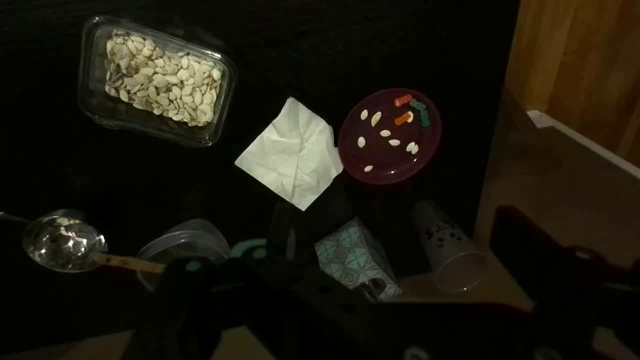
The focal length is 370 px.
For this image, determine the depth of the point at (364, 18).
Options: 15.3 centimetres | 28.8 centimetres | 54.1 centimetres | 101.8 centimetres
54.1 centimetres
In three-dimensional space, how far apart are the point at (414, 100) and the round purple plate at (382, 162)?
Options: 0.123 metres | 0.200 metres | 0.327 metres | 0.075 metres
0.123 metres
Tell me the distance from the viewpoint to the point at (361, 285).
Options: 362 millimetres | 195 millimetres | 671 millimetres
671 millimetres
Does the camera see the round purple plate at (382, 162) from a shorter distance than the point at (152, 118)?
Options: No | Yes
No
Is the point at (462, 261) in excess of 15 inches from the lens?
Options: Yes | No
Yes
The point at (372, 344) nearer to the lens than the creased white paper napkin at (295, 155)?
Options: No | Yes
Yes
